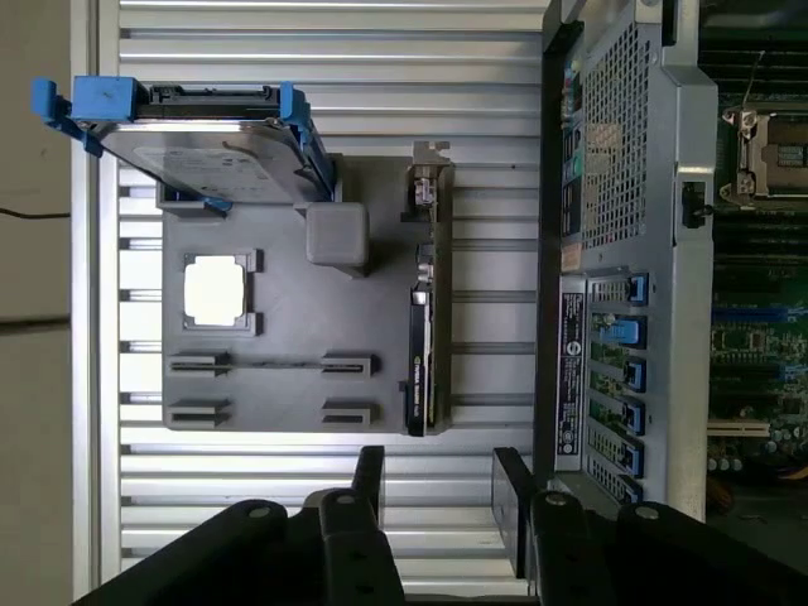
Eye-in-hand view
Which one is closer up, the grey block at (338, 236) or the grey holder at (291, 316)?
The grey block
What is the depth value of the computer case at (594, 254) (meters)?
0.296 meters
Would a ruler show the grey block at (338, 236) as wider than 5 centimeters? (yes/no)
No
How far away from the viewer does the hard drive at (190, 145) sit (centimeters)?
24.5 centimeters
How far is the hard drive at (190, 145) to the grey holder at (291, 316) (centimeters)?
15.6 centimeters
